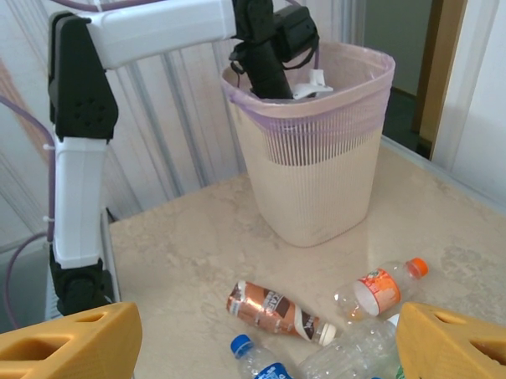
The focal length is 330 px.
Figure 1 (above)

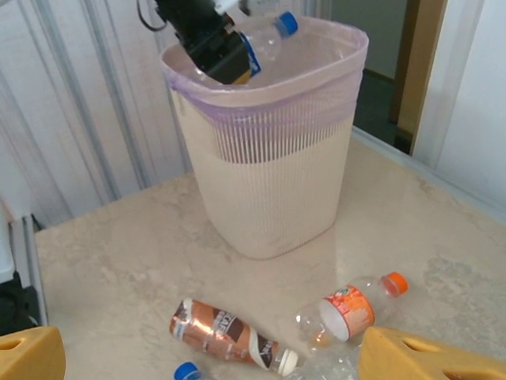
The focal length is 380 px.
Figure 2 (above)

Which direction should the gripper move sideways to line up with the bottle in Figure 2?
right
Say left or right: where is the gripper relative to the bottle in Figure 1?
left
